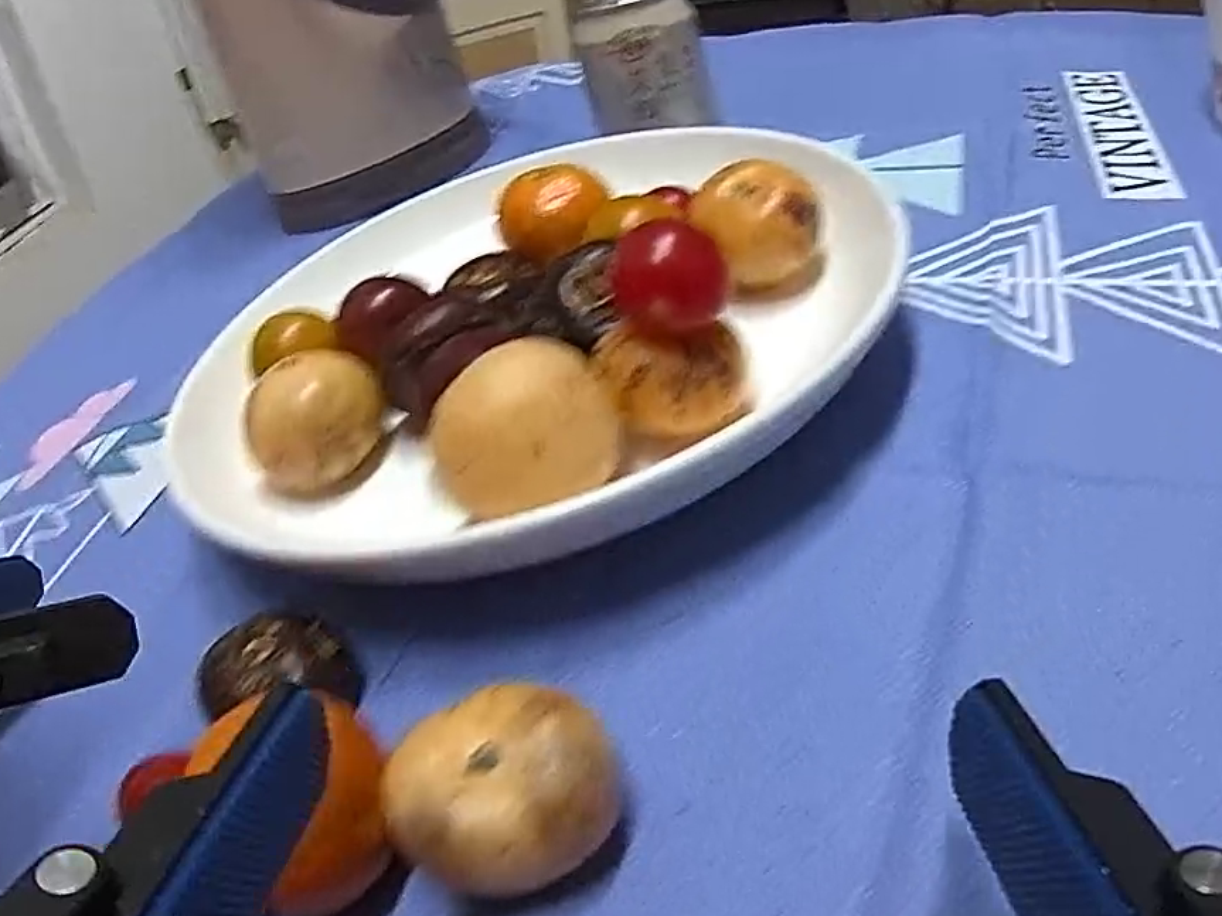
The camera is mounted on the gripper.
Operator: Suppose a laser rangefinder on the camera measures both. Which reflection returns later, the drink can located at <637, 44> or the red tomato located at <669, 273>?
Robot: the drink can
Operator: Lowering the maximum range of a depth filter until one of the drink can located at <637, 44> or the red tomato located at <669, 273> is dropped, which goes first?
Robot: the drink can
